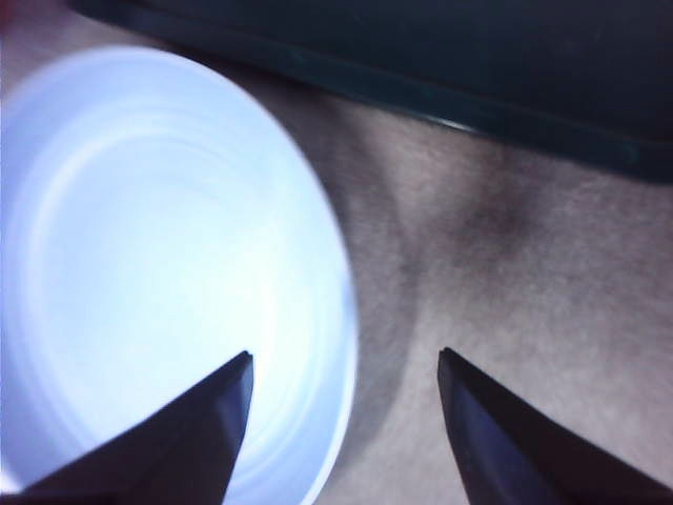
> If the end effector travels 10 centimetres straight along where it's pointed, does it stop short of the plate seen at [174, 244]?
No.
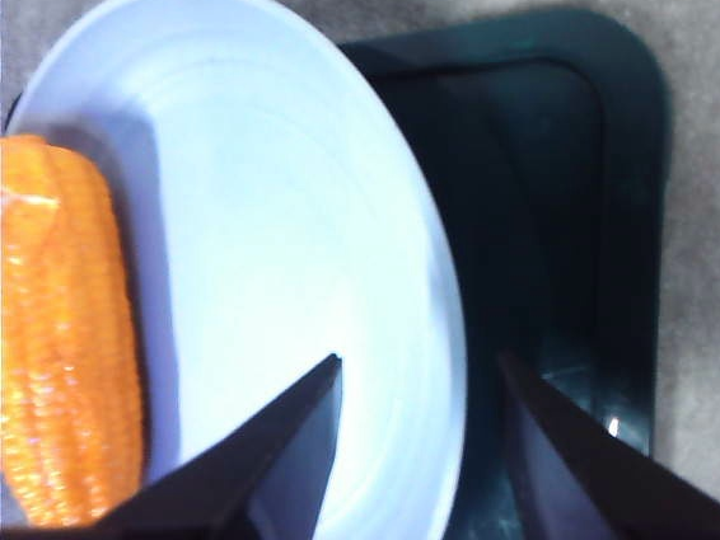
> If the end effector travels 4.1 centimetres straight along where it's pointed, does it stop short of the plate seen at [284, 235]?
Yes.
